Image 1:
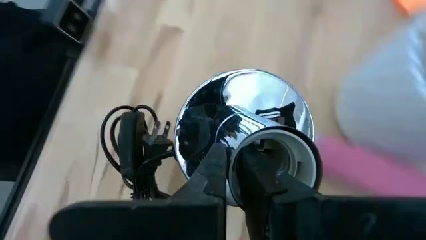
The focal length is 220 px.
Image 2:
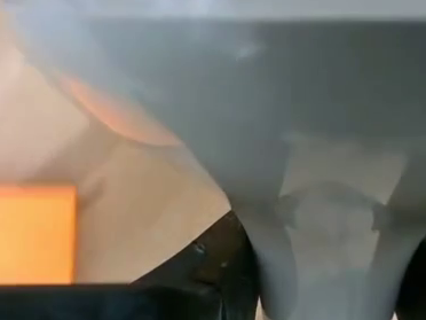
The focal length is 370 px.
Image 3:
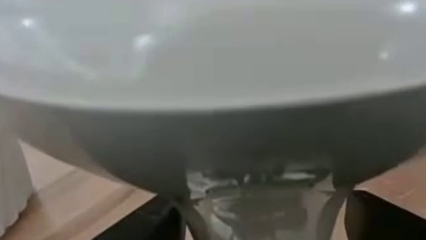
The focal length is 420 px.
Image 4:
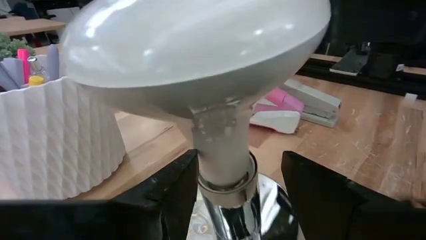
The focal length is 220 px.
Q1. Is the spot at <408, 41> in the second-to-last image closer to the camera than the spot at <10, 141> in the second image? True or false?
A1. true

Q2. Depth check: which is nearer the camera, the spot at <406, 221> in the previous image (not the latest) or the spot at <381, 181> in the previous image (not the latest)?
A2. the spot at <406, 221> in the previous image (not the latest)

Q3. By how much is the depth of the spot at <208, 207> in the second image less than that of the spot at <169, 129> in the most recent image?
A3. 6.5 inches

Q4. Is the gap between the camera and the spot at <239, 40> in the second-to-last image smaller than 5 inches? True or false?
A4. true

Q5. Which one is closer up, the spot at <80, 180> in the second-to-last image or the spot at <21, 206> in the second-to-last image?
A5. the spot at <21, 206> in the second-to-last image

